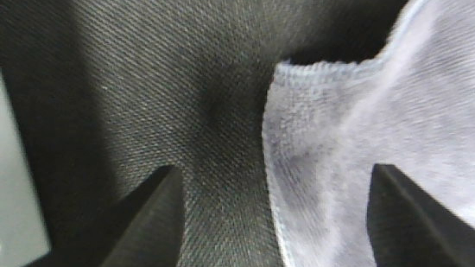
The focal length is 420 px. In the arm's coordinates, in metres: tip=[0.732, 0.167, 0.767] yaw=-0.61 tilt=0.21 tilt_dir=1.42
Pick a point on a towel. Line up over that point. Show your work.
Towel: at (345, 146)
Spot straight below the gripper: (282, 155)
Gap right in the picture ≈ 0.022 m
Gap up in the picture ≈ 0.005 m
Picture right, in the arm's axes = (cos(yaw), sin(yaw)) = (cos(-0.61), sin(-0.61)) = (0.820, -0.573)
Picture up, in the arm's axes = (-sin(yaw), cos(yaw)) = (0.573, 0.820)
Move = gap right × picture right + gap up × picture up = 0.022 × (0.820, -0.573) + 0.005 × (0.573, 0.820) = (0.021, -0.009) m
Goal = tip + move = (0.732, 0.167) + (0.021, -0.009) = (0.753, 0.158) m
Length of the move = √(0.021² + (-0.009)²) = 0.023 m
Lined up before moving (within 0.02 m)? 0.023 ≥ 0.02, so no
